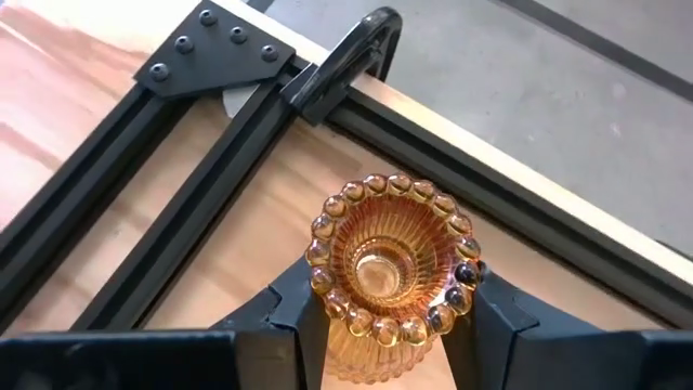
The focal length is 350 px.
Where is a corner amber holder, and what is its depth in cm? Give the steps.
Position in the image: (393, 252)
Edge pixels: (378, 174), (413, 366)
Apparent size = sqrt((413 - 378)**2 + (366 - 174)**2) = 195 px
Real size ~ 5.2 cm
Distance = focal length * real size / apparent size = 350 * 5.2 / 195 = 9.3 cm
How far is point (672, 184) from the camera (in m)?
1.129
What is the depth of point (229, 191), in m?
0.175
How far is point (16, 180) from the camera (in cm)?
18.4
